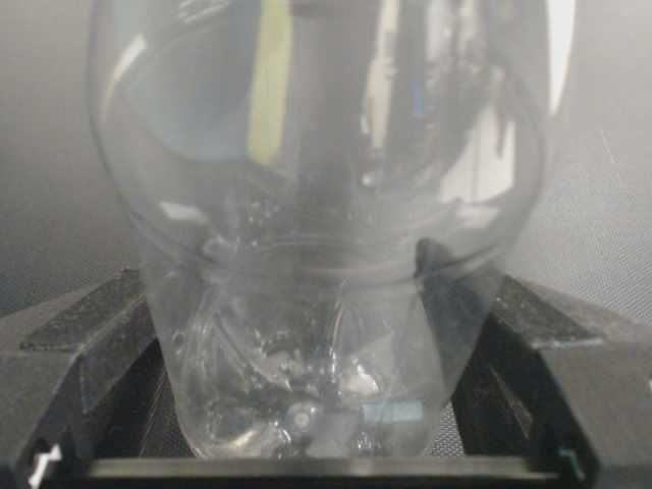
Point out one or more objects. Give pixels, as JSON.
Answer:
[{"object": "bottle", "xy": [306, 254]}]

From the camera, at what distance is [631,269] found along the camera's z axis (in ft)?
0.353

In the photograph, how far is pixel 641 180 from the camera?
4.48 inches
